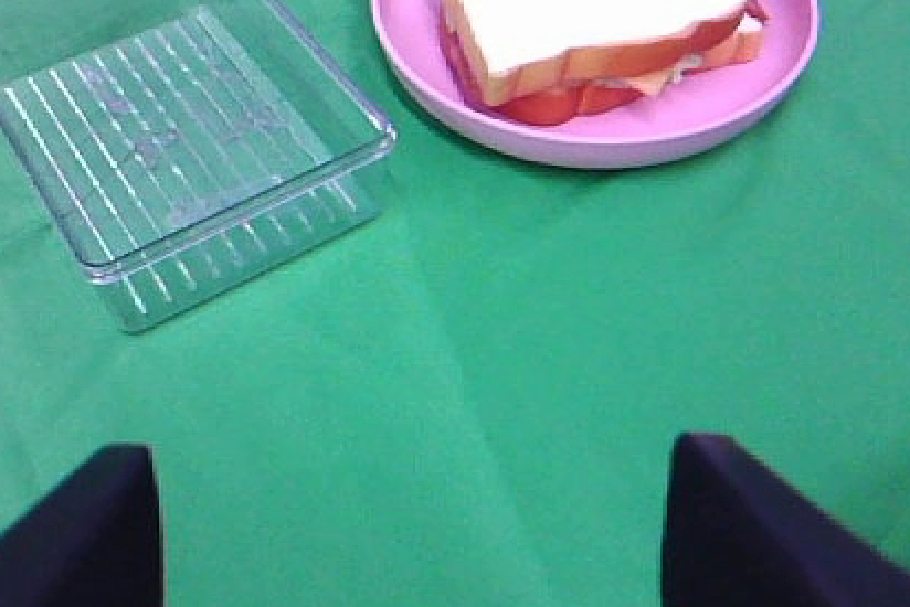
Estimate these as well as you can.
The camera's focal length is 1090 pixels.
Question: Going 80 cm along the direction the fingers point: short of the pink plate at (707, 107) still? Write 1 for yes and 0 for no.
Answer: 0

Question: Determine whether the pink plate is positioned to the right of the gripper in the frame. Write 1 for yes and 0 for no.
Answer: 1

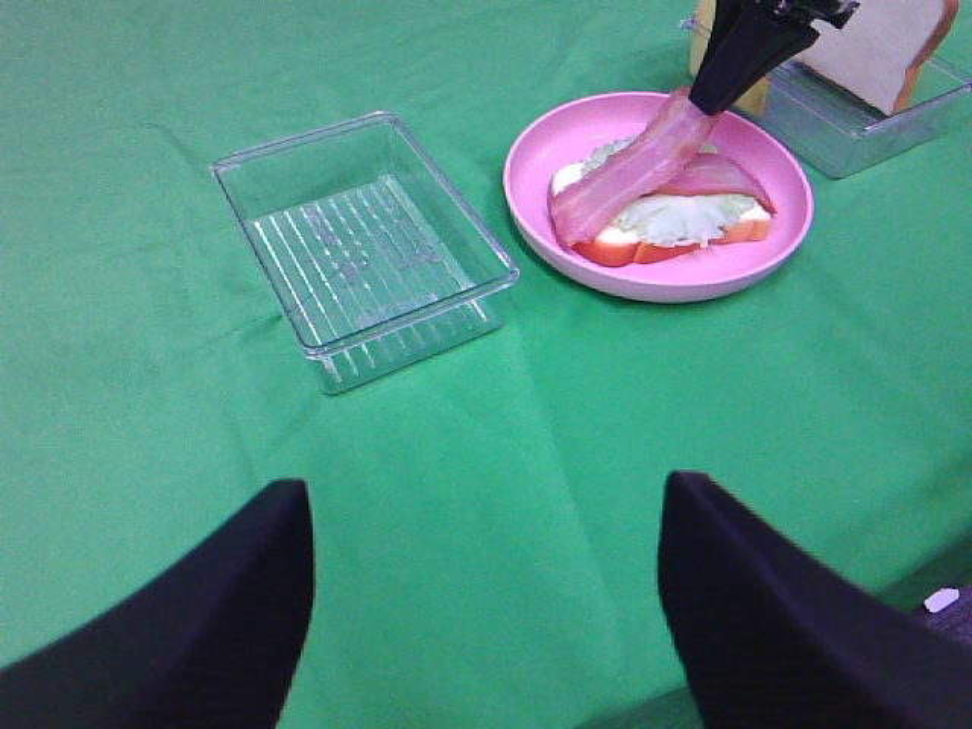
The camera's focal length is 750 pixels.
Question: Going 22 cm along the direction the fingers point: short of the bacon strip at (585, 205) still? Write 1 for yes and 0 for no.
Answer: 1

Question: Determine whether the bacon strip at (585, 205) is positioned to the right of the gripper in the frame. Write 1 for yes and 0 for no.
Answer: 1

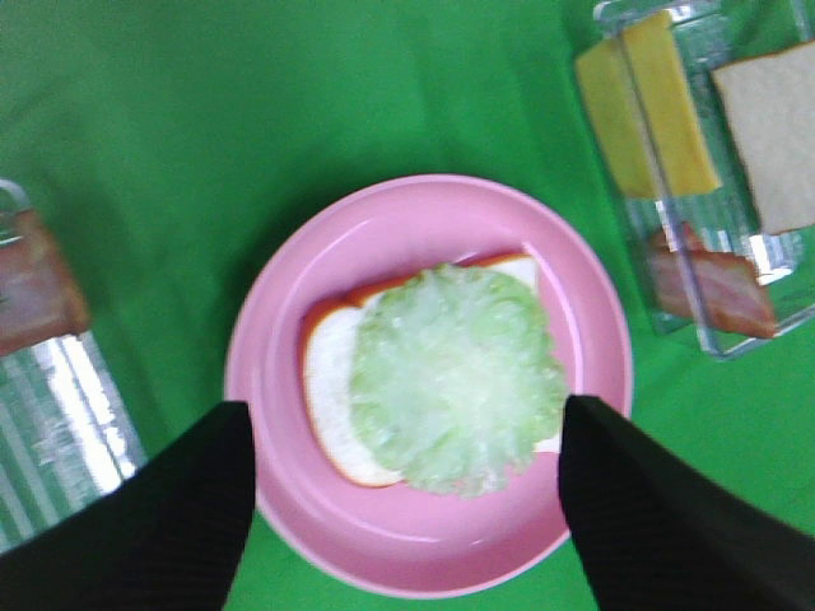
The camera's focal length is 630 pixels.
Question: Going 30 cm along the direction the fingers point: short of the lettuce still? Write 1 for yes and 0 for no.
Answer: 0

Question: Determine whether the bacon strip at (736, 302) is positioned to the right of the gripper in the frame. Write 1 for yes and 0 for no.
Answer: 1

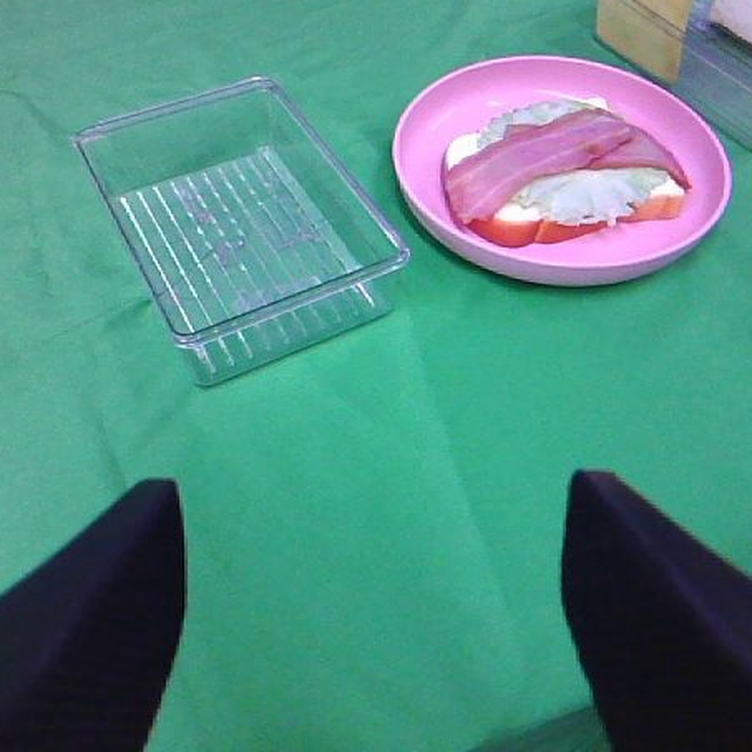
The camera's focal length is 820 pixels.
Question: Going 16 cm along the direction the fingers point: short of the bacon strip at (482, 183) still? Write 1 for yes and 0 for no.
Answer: 1

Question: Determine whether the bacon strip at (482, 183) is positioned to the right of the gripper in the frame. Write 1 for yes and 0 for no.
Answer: 1

